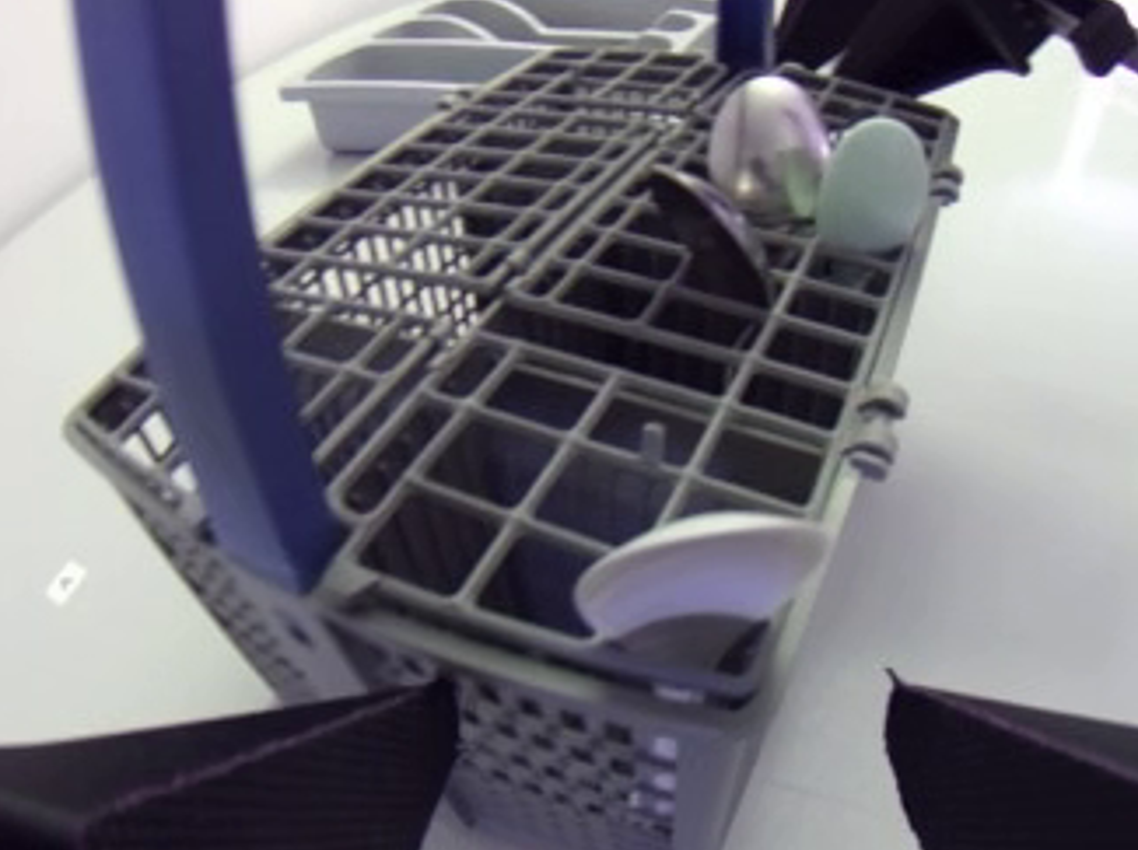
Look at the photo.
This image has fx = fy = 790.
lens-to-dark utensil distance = 13.3 cm
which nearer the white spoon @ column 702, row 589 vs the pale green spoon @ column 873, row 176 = The white spoon
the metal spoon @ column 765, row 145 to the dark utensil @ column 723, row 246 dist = 4.1 cm
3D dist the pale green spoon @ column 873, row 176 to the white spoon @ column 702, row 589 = 9.9 cm
